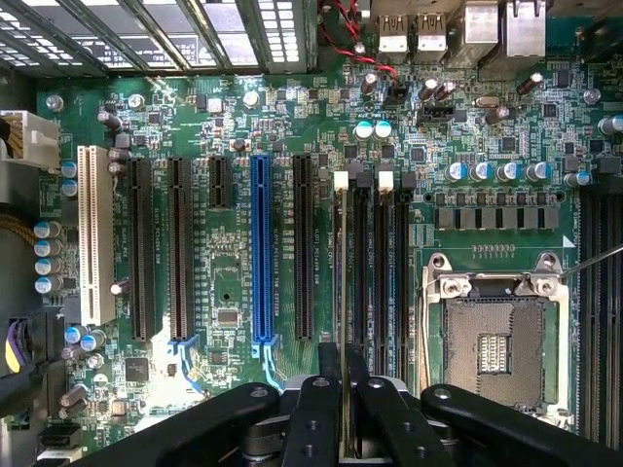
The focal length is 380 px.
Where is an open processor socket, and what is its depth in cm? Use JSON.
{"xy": [496, 341], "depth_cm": 19.2}
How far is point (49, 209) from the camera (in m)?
0.20
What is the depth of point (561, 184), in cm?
19.1
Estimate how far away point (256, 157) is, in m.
0.18
